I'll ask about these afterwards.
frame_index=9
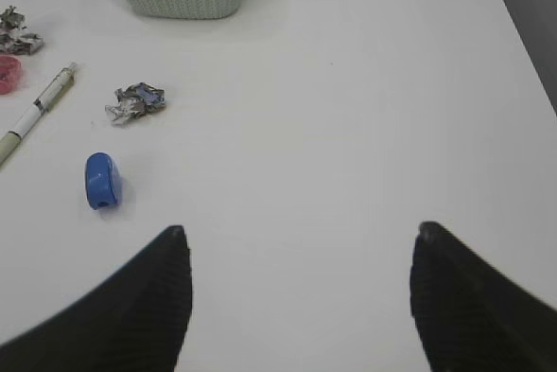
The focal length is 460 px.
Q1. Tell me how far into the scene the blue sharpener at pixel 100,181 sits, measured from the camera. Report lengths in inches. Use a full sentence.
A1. The depth at the blue sharpener at pixel 100,181 is 13.7 in.

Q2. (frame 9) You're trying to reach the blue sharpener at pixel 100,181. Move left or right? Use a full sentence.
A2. With the gripper as reference, the blue sharpener at pixel 100,181 sits to the left.

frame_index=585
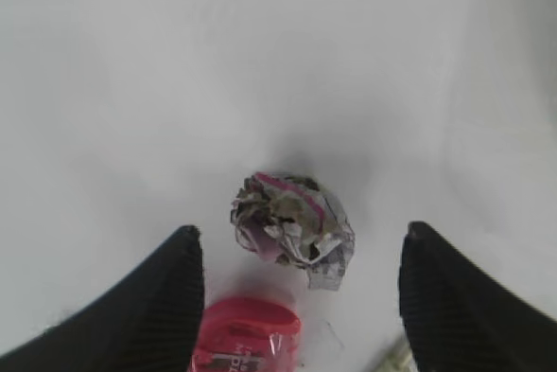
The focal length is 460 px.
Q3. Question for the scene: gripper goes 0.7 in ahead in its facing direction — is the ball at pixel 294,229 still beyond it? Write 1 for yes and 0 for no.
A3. 1

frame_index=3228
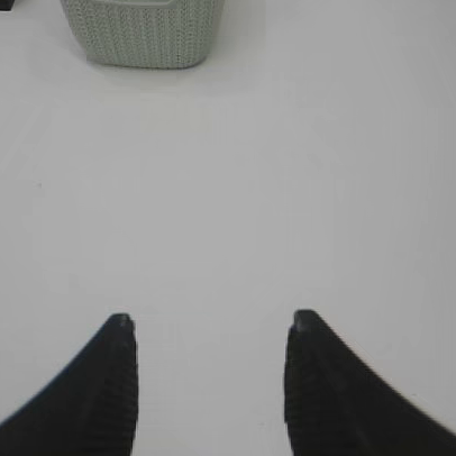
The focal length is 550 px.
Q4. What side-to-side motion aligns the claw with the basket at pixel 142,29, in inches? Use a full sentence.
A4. To line the gripper up with the basket at pixel 142,29, it needs to move 2.0 in to the left.

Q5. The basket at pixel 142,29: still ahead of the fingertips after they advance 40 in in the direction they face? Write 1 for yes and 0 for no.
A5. 0

